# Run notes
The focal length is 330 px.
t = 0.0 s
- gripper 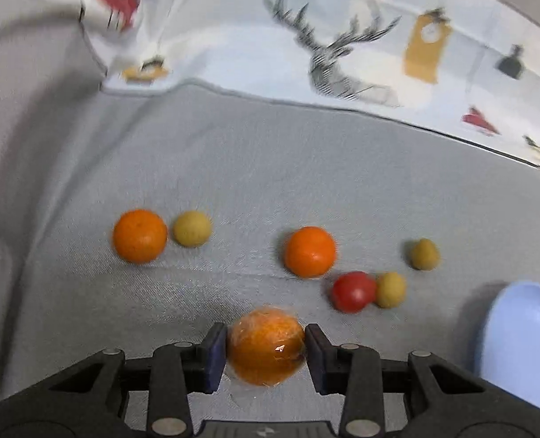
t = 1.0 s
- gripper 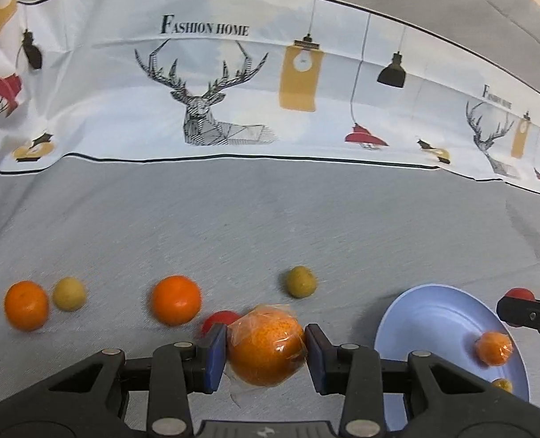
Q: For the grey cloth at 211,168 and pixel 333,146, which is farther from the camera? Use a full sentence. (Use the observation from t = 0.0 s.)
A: Measured from the camera, the farther of the grey cloth at 211,168 and pixel 333,146 is pixel 333,146.
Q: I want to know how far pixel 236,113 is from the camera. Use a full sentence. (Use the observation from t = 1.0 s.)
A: Pixel 236,113 lies at roughly 18.6 inches from the camera.
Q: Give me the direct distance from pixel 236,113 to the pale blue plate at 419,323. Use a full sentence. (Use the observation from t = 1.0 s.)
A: The straight-line distance between pixel 236,113 and the pale blue plate at 419,323 is 14.6 inches.
